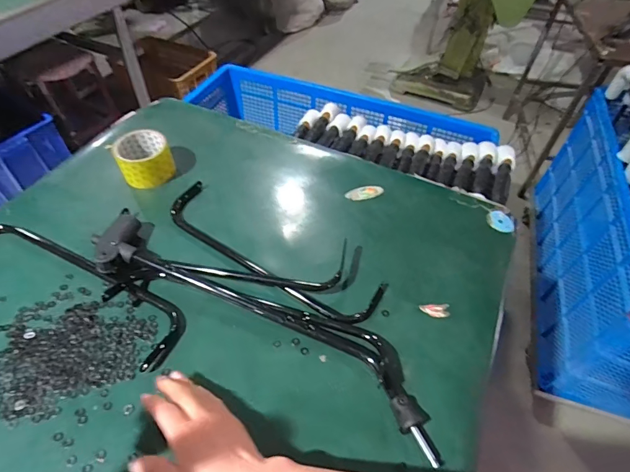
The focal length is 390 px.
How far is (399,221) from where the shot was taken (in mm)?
627

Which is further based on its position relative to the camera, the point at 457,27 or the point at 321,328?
the point at 457,27

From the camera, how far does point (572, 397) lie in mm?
1174

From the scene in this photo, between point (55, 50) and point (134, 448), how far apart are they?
173.4cm

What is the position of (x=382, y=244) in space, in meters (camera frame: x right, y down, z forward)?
(0.105, 0.014, 0.599)

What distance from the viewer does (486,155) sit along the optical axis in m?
0.939

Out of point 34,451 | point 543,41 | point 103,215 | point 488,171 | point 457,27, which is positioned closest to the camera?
point 34,451

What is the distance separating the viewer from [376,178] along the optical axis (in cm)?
68.7

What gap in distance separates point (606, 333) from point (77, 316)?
1.169m

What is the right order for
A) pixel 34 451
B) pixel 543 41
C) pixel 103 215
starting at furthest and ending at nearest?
pixel 543 41 > pixel 103 215 > pixel 34 451

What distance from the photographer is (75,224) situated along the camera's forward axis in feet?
1.997

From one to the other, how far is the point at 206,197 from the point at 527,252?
1388mm

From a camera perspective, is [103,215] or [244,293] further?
[103,215]

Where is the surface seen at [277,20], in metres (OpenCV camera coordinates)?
(-0.242, -1.390, 2.490)

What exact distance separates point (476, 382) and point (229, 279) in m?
0.352

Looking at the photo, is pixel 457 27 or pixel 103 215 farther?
pixel 457 27

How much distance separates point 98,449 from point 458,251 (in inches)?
20.96

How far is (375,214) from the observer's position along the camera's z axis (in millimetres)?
640

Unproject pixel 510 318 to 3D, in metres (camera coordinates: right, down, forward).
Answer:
(0.683, 0.289, 1.348)

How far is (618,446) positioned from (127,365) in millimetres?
1371

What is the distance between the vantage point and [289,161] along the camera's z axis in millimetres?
717

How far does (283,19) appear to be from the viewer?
2508 millimetres

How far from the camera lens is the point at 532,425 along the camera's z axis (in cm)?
115.4
